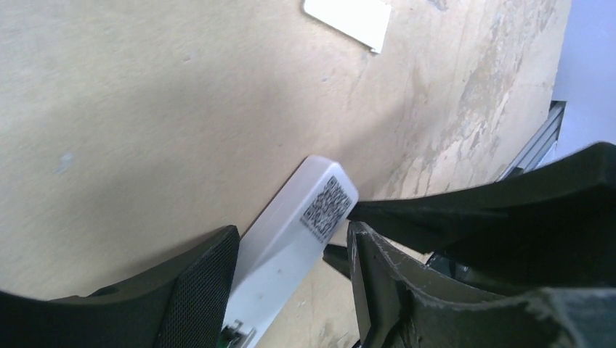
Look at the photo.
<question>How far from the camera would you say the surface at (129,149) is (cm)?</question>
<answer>Roughly 11.1 centimetres from the viewpoint.</answer>
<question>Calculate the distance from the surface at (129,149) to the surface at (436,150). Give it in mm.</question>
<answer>237 millimetres</answer>
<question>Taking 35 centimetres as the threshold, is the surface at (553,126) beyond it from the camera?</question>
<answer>yes</answer>
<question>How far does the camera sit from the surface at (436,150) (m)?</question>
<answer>The depth is 0.272 metres.</answer>
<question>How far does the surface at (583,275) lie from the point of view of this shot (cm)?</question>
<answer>About 10.7 centimetres.</answer>
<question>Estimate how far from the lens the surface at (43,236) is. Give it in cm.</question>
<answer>I'd estimate 10.1 centimetres.</answer>
